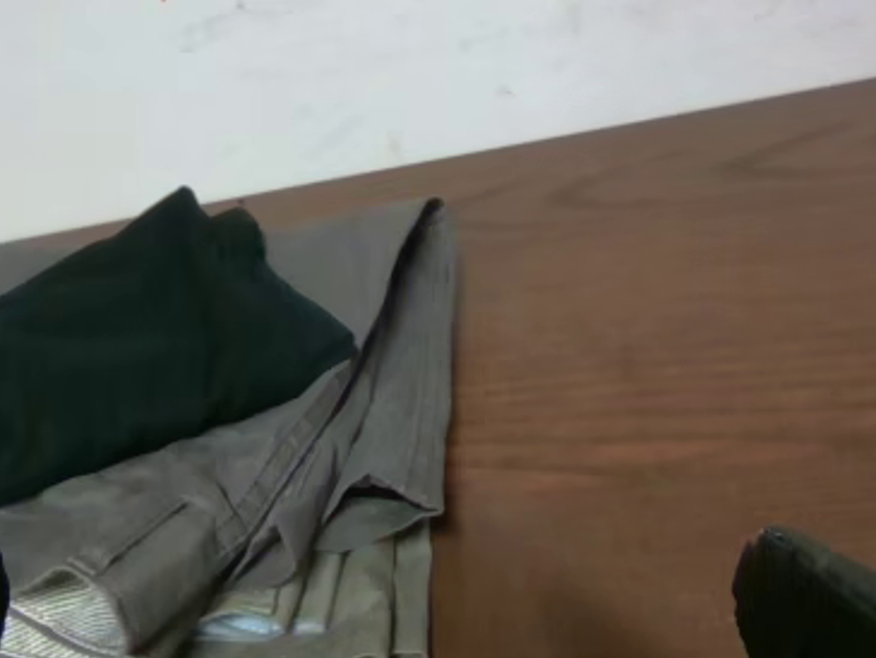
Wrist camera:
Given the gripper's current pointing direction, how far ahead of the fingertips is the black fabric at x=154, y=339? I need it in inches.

~8.8 in

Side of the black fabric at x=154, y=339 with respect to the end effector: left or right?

left

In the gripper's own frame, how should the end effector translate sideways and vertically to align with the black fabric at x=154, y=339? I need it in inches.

3.7 in left, 3.7 in down

